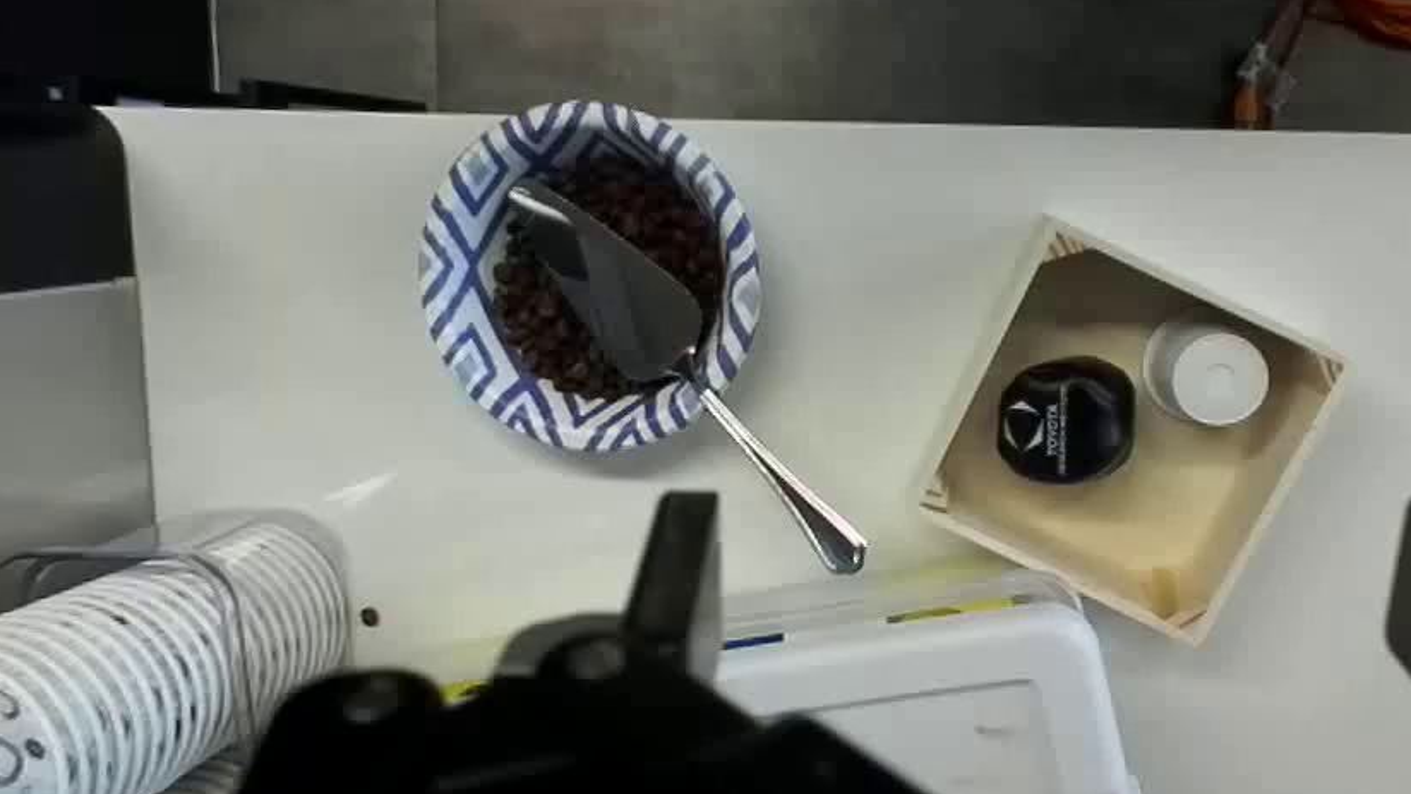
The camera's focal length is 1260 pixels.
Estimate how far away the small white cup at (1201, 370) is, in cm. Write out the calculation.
Real size ~ 5.0 cm
Endpoints: (1144, 370), (1267, 370)
Size in the image = 1267 - 1144 = 123 px
Distance from the camera = focal length * real size / size in the image = 1260 * 5.0 / 123 = 51.2 cm
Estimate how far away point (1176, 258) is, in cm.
54.8
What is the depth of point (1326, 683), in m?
0.572
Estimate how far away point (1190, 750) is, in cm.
58.5
